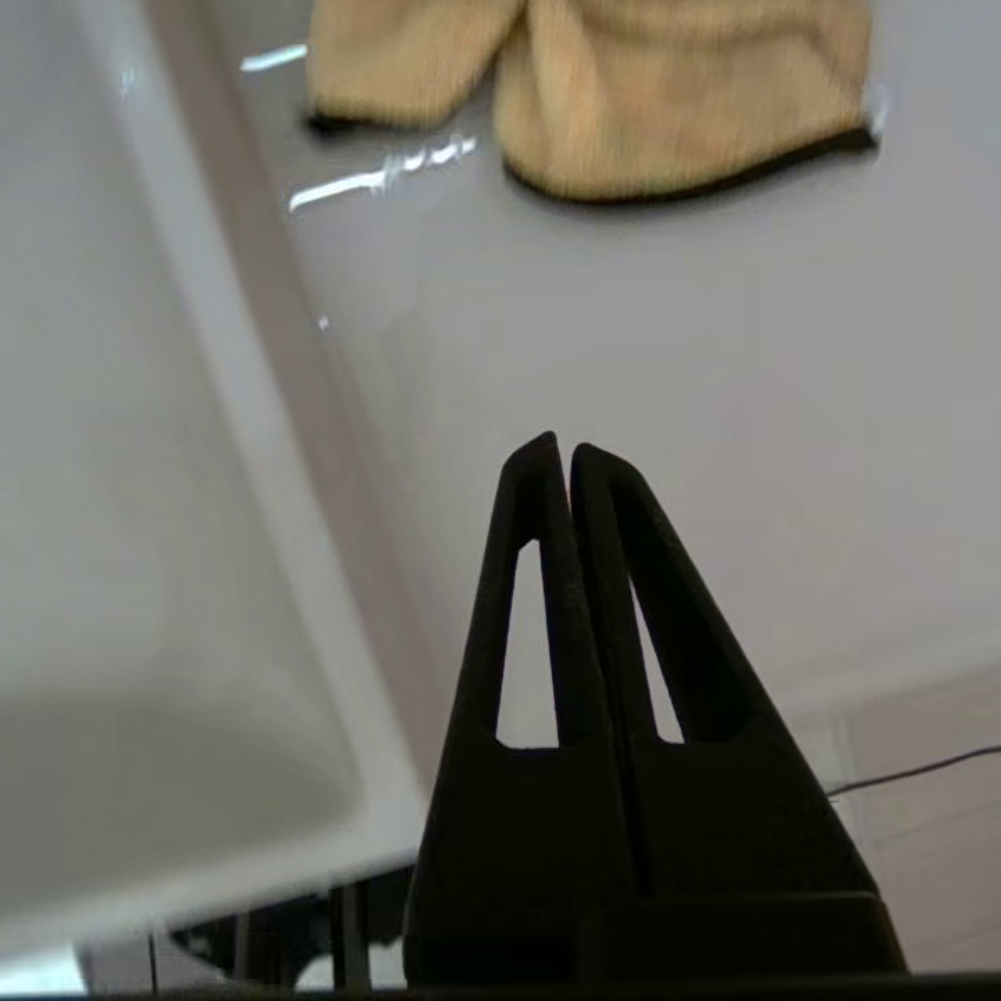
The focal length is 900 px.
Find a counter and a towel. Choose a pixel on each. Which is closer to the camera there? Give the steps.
Counter: pixel (868, 349), depth ≈ 28.3 cm
Towel: pixel (590, 84), depth ≈ 25.1 cm
Compare the depths: 25.1 < 28.3
Closer: towel
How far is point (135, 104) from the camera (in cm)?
21.8
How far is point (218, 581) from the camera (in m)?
0.313
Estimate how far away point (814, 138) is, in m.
0.266
